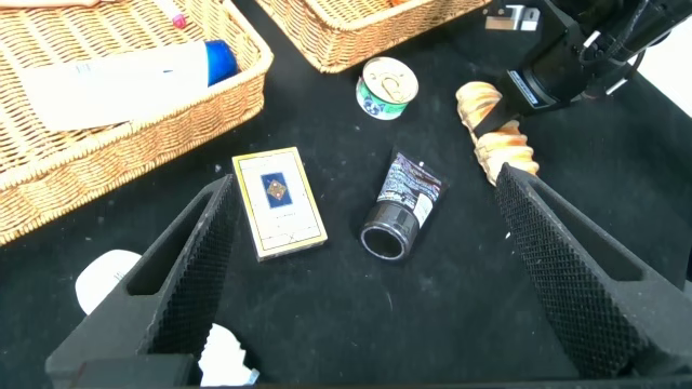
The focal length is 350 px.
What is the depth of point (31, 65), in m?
0.31
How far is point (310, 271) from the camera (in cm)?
30.7
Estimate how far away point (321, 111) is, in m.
0.38
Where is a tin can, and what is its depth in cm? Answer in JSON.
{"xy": [386, 86], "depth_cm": 37.7}
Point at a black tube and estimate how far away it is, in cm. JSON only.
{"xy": [402, 205], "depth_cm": 31.4}
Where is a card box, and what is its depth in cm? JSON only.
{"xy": [279, 202], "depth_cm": 31.1}
